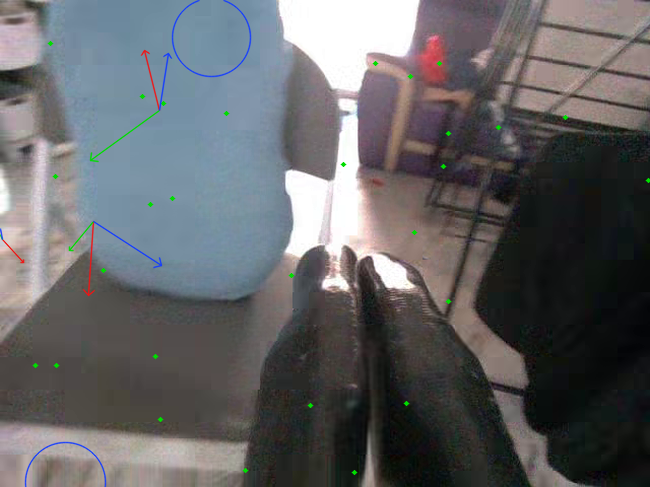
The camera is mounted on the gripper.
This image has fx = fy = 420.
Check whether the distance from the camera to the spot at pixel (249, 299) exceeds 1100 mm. No
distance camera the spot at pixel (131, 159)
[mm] 521
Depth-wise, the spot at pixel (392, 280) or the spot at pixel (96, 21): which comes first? spot at pixel (392, 280)
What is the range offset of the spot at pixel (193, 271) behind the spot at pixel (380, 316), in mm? 496
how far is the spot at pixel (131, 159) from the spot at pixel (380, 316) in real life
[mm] 531
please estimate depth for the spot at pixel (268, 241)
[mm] 562
